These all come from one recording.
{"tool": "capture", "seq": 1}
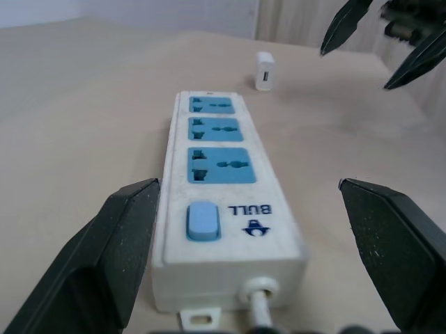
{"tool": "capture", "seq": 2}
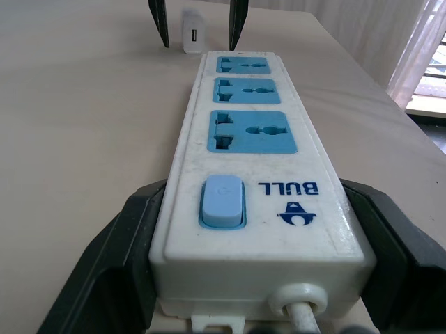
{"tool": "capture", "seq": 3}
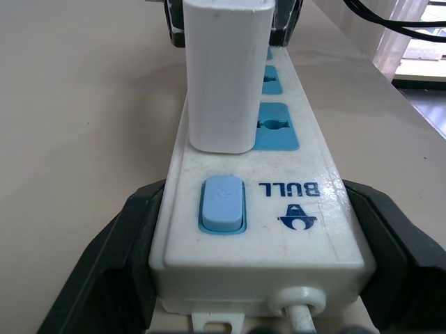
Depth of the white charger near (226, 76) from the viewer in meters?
0.076 m

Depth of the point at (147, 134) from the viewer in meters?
0.146 m

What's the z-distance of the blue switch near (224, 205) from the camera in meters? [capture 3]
0.075 m

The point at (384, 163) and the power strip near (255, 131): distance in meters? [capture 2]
0.084 m

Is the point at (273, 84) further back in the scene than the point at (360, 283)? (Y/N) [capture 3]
Y

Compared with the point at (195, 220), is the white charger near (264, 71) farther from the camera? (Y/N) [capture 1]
Y

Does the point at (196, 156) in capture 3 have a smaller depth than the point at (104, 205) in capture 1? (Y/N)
N

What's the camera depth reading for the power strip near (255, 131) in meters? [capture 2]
0.114 m

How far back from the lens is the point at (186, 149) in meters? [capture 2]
0.099 m

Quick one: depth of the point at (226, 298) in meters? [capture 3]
0.077 m

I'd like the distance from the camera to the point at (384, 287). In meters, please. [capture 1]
0.075 m

